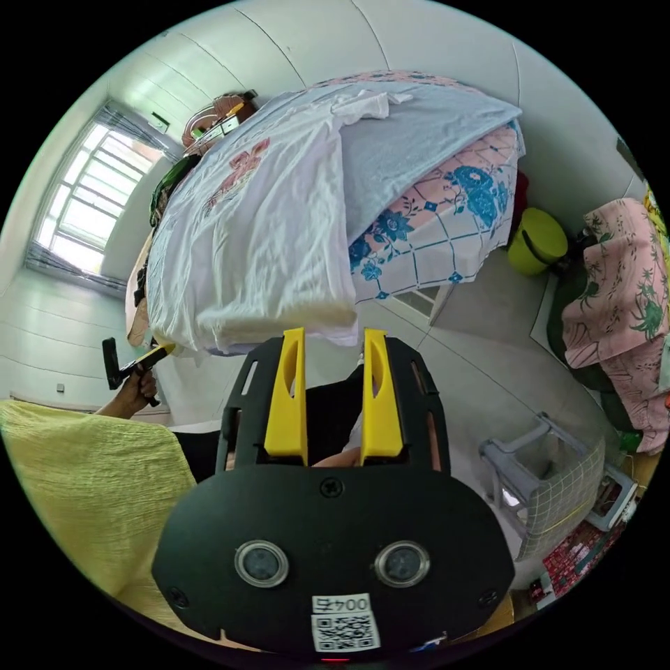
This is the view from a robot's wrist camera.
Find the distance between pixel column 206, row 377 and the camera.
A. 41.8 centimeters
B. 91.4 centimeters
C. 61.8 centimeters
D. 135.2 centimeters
D
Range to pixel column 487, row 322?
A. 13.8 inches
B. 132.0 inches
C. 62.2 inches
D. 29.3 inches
D
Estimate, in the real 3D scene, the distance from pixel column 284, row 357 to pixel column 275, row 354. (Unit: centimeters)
0.7 centimeters
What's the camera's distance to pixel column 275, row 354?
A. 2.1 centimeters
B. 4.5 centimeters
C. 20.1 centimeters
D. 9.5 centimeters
D
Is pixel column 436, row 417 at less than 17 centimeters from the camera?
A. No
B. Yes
B
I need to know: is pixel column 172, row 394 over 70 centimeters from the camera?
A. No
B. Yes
B
